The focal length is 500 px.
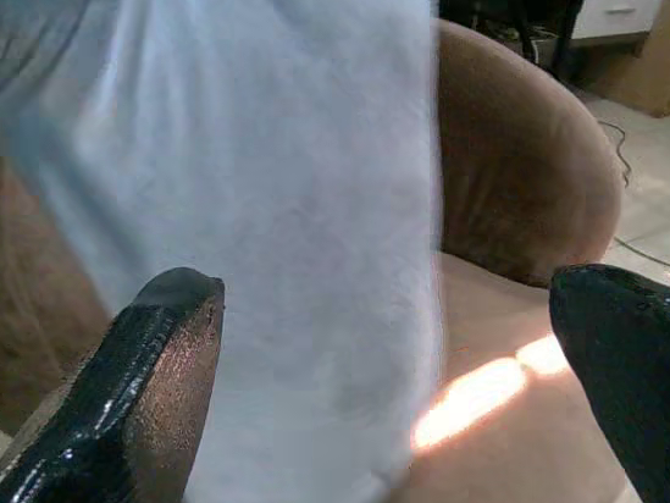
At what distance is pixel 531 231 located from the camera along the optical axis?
700mm

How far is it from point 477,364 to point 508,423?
7.9cm

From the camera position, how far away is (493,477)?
47.0 centimetres

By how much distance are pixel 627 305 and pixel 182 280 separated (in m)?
0.076

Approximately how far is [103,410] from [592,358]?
80mm

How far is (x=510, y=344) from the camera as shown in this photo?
2.006 feet

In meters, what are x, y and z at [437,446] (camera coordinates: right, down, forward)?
(0.100, 0.191, 0.486)

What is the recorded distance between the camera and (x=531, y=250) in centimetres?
71.1

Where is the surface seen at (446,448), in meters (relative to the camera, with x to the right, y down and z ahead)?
(0.108, 0.193, 0.484)

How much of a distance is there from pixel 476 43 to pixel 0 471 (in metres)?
0.771

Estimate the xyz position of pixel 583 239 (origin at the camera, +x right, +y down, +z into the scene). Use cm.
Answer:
(33.9, -1.5, 67.0)

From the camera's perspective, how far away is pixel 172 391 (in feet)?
0.239

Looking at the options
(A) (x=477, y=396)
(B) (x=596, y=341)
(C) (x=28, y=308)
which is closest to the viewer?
(B) (x=596, y=341)

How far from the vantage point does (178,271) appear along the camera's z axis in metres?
0.098

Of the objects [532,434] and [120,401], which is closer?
[120,401]

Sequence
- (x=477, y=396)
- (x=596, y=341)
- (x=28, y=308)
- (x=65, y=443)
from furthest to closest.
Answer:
(x=477, y=396) > (x=28, y=308) > (x=596, y=341) > (x=65, y=443)

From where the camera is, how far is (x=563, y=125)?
648 mm

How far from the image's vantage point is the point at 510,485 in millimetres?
469

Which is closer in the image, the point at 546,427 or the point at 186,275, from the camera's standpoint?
the point at 186,275

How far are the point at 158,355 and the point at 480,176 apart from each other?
2.285ft

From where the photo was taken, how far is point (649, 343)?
0.072 meters

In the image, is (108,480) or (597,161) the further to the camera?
(597,161)
